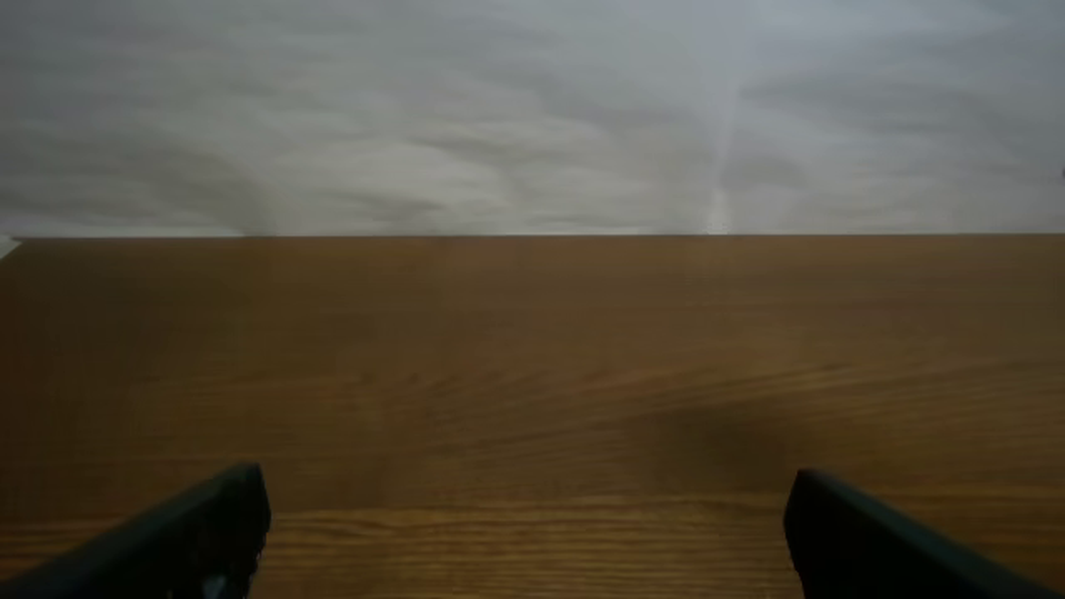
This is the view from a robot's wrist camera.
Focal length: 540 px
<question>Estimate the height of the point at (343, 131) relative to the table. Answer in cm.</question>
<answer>12.1 cm</answer>
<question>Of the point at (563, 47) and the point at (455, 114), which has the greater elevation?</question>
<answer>the point at (563, 47)</answer>
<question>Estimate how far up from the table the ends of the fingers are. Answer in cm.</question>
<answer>17.5 cm</answer>
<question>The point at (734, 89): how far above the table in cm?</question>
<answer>16.4 cm</answer>
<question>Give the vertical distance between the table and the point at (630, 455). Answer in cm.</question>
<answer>0.0 cm</answer>
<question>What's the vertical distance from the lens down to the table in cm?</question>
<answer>25.5 cm</answer>
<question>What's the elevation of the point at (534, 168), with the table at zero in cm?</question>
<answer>7.8 cm</answer>
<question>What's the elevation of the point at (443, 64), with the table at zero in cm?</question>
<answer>18.8 cm</answer>
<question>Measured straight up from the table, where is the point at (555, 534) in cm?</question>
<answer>0.0 cm</answer>
